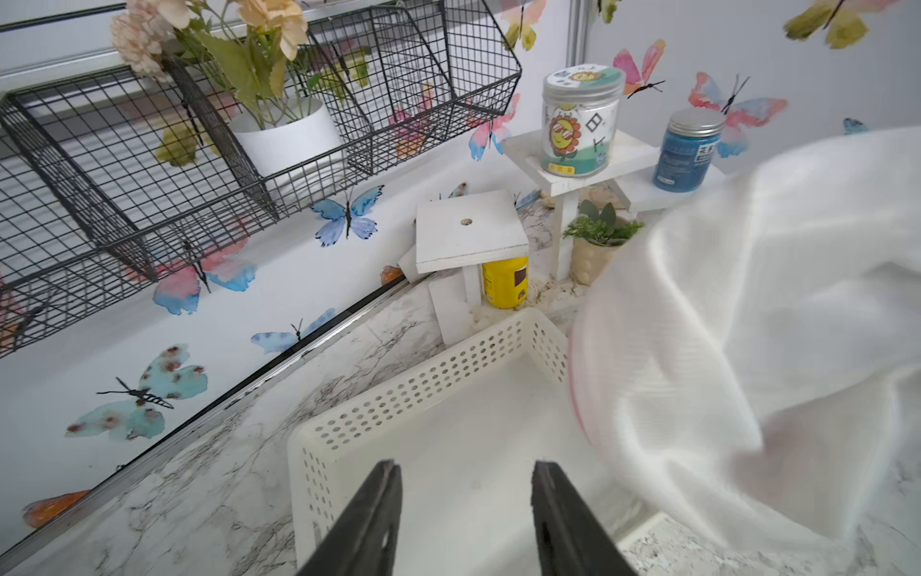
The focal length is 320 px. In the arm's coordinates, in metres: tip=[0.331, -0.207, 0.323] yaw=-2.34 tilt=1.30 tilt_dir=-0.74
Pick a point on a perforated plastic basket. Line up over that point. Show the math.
Perforated plastic basket: at (398, 393)
Where the gripper would land: below the picture
Gap right in the picture ≈ -0.114 m
Gap up in the picture ≈ 0.185 m
Picture right, in the arm's axes = (cos(yaw), sin(yaw)) = (cos(-2.34), sin(-2.34)) = (-0.696, -0.718)
Picture up, in the arm's axes = (-sin(yaw), cos(yaw)) = (0.718, -0.696)
Move = gap right × picture right + gap up × picture up = -0.114 × (-0.696, -0.718) + 0.185 × (0.718, -0.696) = (0.212, -0.047) m
Goal = tip + move = (0.331, -0.207) + (0.212, -0.047) = (0.543, -0.254) m
Distance to move = √(0.212² + (-0.047)²) = 0.217 m
Already lined up (within 0.02 m)? 0.217 ≥ 0.02, so no
